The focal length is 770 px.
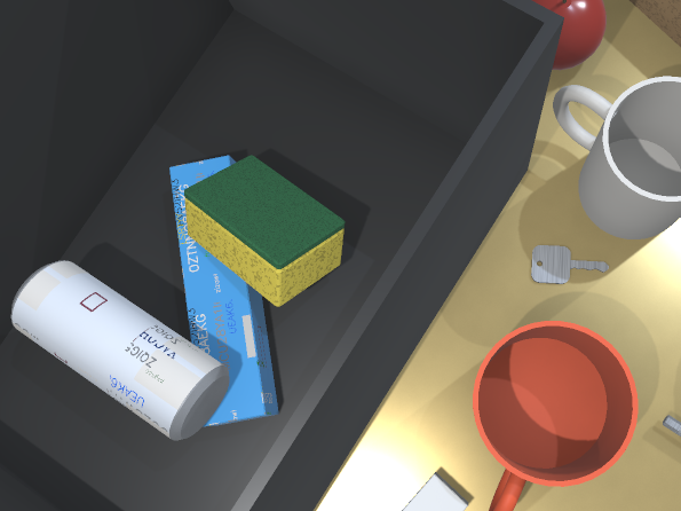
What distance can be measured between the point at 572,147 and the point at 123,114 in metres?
0.315

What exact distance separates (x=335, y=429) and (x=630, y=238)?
0.253 metres

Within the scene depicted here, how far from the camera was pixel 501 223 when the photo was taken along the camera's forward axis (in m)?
0.532

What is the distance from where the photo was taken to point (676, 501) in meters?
0.479

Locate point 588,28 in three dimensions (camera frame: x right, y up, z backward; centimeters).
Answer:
(16.3, 15.0, -49.6)

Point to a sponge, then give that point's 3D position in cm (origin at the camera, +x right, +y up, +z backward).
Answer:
[264,228], at (-4.6, 1.6, -47.8)

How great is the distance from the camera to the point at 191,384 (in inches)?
17.93

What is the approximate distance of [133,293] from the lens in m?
0.564

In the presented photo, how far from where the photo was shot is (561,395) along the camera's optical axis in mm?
500

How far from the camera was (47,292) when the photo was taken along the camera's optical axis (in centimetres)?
48.2

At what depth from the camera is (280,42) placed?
58.2 cm

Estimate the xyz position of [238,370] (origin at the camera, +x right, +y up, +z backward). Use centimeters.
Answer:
(-6.6, -7.5, -50.4)

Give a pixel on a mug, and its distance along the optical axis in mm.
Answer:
[552,409], 499 mm

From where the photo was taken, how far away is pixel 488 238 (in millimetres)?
532

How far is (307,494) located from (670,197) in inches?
10.43
